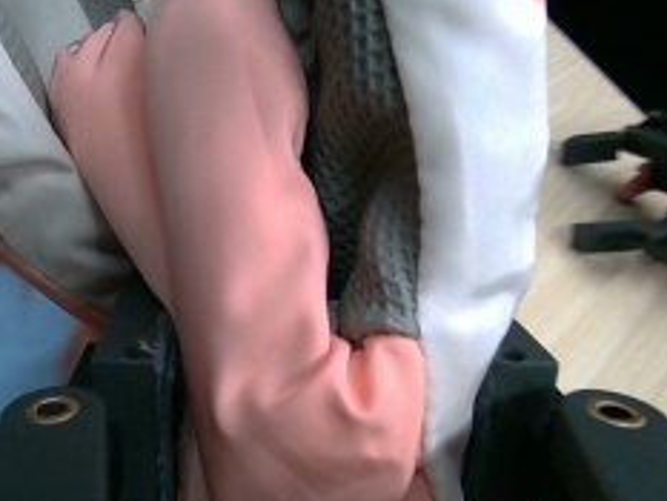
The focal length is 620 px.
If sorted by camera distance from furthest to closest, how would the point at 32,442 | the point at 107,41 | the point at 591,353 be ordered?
the point at 591,353 → the point at 107,41 → the point at 32,442

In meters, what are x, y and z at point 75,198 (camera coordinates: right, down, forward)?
(-0.035, -0.007, 0.081)

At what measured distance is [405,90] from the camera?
0.068 m

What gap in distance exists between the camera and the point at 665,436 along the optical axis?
7.2 centimetres

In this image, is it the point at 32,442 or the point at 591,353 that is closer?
the point at 32,442

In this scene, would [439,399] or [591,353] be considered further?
[591,353]

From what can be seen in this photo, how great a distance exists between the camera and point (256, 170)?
0.234 ft

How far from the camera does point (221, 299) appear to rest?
0.071 meters

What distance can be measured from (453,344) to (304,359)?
18 millimetres

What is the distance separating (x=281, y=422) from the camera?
0.231 ft

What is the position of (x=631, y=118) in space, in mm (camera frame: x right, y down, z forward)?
(268, -120, 617)

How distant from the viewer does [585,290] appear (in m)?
0.445

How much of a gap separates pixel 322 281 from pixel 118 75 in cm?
3.7

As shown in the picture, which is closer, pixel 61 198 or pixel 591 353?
pixel 61 198

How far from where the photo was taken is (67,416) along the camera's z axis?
0.065 meters

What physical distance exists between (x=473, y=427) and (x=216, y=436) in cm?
3.2

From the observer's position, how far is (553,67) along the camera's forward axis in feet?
1.970

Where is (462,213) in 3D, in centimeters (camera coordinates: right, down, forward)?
(1.4, -0.4, 7.2)

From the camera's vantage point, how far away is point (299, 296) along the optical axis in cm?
7.2

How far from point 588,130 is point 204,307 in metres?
0.557

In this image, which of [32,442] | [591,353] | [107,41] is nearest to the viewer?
[32,442]

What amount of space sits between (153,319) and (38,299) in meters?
0.193

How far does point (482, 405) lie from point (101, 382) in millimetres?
47
